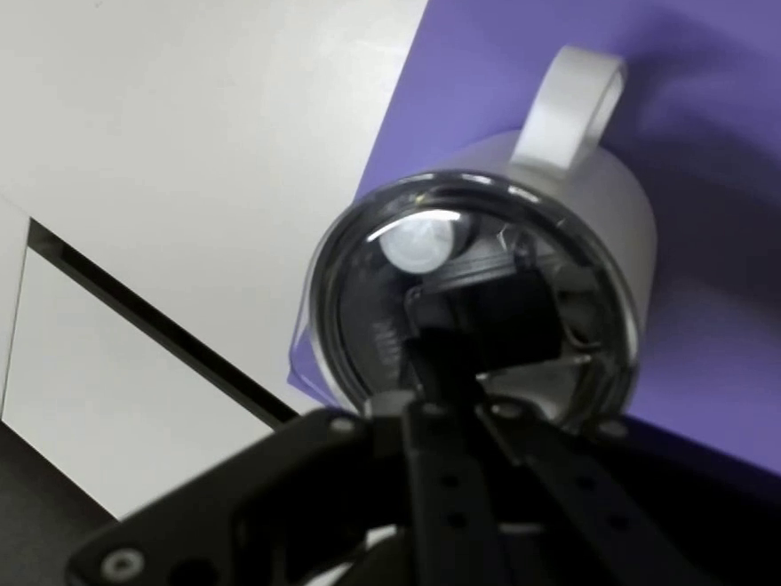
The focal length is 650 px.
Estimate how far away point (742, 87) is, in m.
0.202
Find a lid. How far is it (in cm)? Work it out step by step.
Position in the image: (457, 255)
Endpoints: (310, 282), (630, 307)
Size in pixels = √((630 − 310)² + (307 − 282)²) = 321 px
True size ≈ 7.9 cm
Distance from the camera = focal length × true size / size in pixels = 650 × 7.9 / 321 = 16.0 cm
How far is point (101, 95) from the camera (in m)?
0.328
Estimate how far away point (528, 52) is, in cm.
22.7
